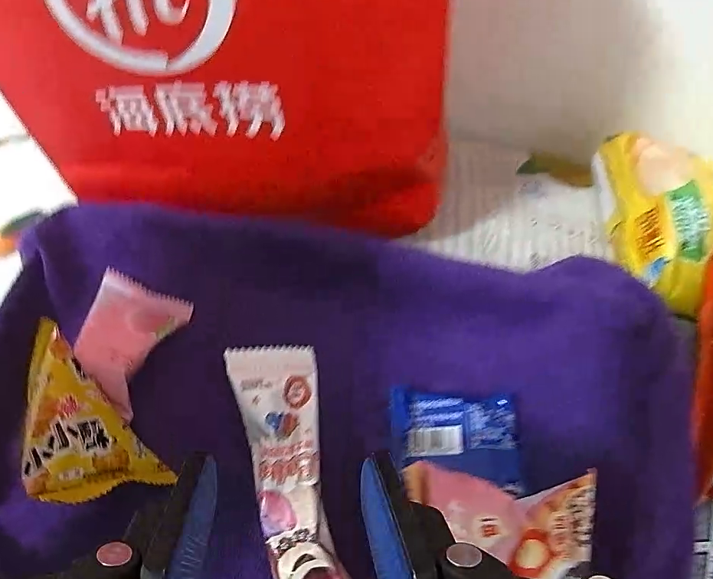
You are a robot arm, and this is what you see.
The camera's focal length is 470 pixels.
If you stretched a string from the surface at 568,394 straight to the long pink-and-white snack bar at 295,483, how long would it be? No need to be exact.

122 mm

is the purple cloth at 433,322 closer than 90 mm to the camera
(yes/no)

no

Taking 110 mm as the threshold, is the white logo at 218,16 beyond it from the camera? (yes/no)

yes

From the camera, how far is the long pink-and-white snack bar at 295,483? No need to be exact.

161 mm

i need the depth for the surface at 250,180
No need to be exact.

222 mm

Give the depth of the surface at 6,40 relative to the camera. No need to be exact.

152 mm

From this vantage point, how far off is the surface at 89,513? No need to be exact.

173 mm

